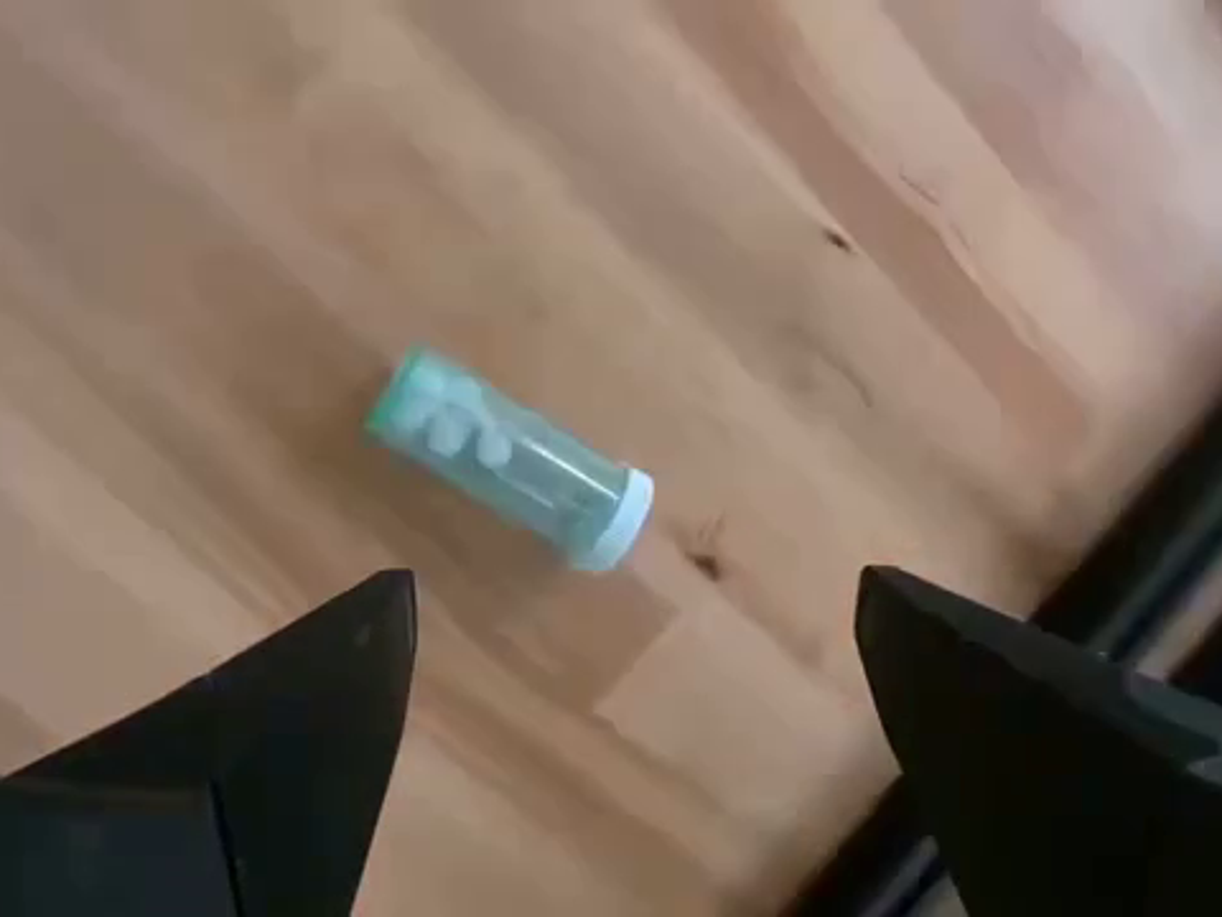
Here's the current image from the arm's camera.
Tell me how long the pale green bottle is, end to end.
A) 63 mm
B) 32 mm

A)

Do you know how wide the pale green bottle is?
A) 23 mm
B) 45 mm

A)

